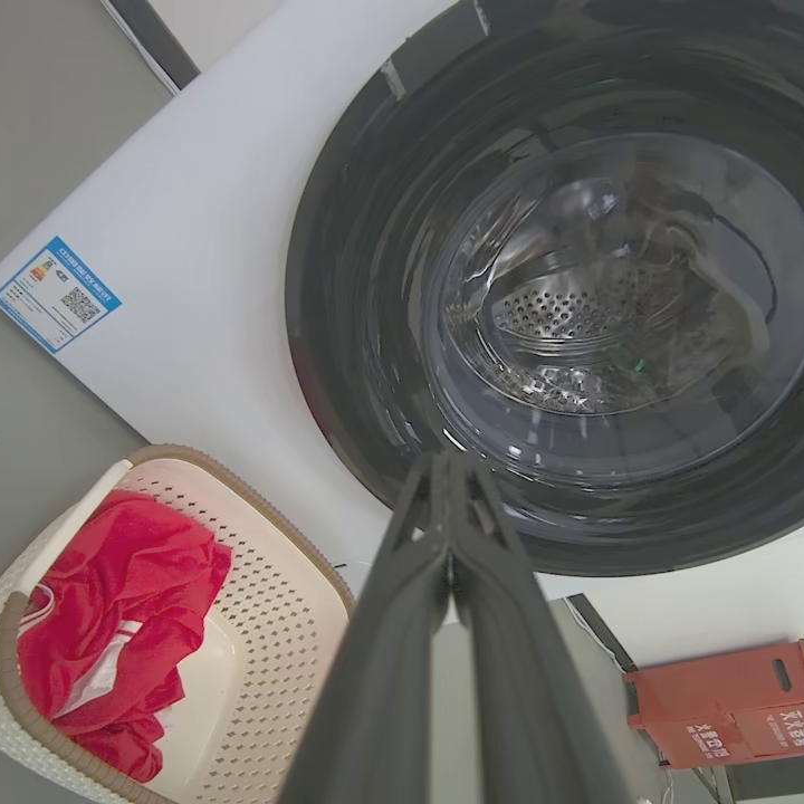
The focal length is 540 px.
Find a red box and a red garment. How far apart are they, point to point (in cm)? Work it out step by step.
Red box: at (728, 707), depth: about 139.0 cm
Red garment: at (142, 565), depth: about 42.1 cm
Gap across the image: about 119.5 cm
Depth gap = 139.0 - 42.1 = 96.9 cm
Straight-line distance = sqrt(gap across the image^2 + depth gap^2) = sqrt(119.5^2 + 96.9^2) = 153.9 cm
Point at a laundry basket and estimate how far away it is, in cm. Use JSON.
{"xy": [251, 677], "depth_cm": 53.8}
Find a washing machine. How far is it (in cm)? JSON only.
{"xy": [694, 252], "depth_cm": 39.3}
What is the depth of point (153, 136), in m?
0.37
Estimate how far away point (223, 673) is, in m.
0.53
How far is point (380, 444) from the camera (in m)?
0.47
